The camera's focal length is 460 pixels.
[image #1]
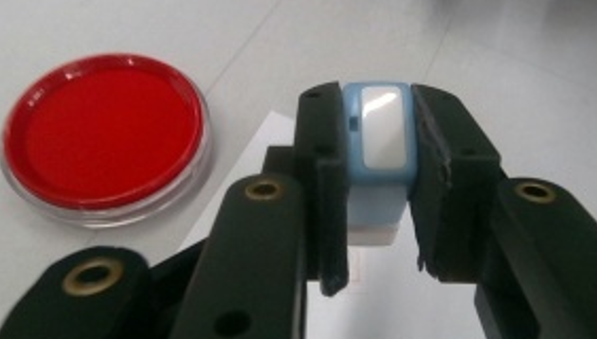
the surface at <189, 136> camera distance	19.4 cm
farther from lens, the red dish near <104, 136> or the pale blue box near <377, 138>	The red dish
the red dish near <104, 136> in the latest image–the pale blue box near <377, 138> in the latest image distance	13.3 cm
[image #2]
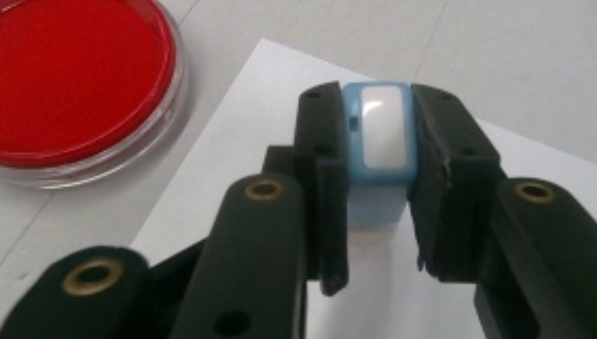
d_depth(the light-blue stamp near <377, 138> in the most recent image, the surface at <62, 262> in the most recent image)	3.5 cm
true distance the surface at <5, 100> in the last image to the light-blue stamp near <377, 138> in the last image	12.2 cm
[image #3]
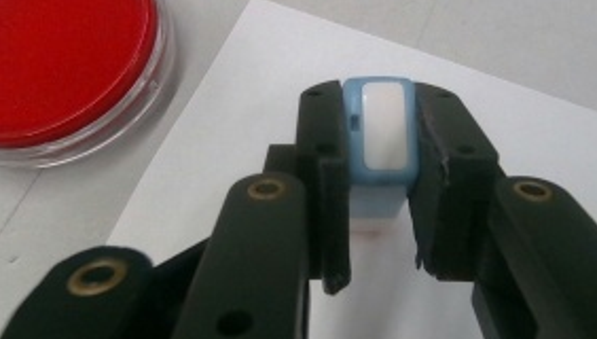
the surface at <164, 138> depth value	14.7 cm
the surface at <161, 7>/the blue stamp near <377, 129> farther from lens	The surface at <161, 7>
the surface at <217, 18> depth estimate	16.1 cm
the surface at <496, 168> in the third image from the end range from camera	8.1 cm
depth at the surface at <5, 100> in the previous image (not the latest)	15.3 cm
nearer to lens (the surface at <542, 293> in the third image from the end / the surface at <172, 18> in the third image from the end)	The surface at <542, 293> in the third image from the end
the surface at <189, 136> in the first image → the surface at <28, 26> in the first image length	11.4 cm
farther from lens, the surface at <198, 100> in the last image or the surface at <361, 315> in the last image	The surface at <198, 100> in the last image
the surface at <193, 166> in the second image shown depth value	15.6 cm
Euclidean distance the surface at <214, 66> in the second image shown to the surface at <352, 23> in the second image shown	5.6 cm
